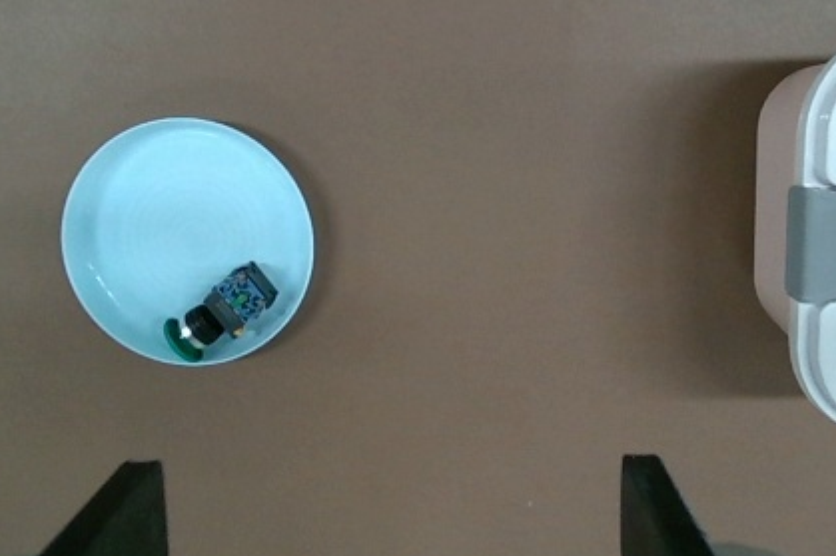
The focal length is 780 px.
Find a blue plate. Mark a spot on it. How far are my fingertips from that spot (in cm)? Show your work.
Where the fingertips would meet: at (398, 472), depth ≈ 16.4 cm
Blue plate: at (182, 202), depth ≈ 57.8 cm
Ahead = object depth - fingertip depth = 57.8 - 16.4 = 41.4 cm
Right of the fingertips ≈ -18.8 cm
Down from the fingertips ≈ -4.6 cm
Total distance = √(ahead² + right² + down²) = √(41.4² + (-18.8)² + (-4.6)²) = 45.7 cm
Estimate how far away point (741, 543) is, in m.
0.61
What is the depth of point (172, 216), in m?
0.58
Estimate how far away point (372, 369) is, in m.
0.59
